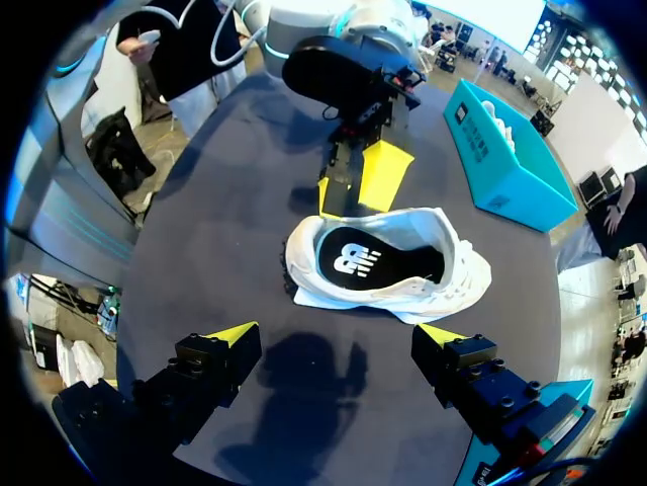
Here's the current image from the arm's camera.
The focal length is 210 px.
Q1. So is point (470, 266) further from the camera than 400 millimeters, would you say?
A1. No

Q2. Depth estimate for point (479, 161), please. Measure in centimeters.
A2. 34.6 centimeters

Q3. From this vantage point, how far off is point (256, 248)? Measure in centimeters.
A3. 28.9 centimeters

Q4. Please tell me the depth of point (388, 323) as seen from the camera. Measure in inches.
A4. 10.6 inches

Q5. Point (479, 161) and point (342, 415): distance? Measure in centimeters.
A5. 51.2 centimeters

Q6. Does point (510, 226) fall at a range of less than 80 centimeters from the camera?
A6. Yes

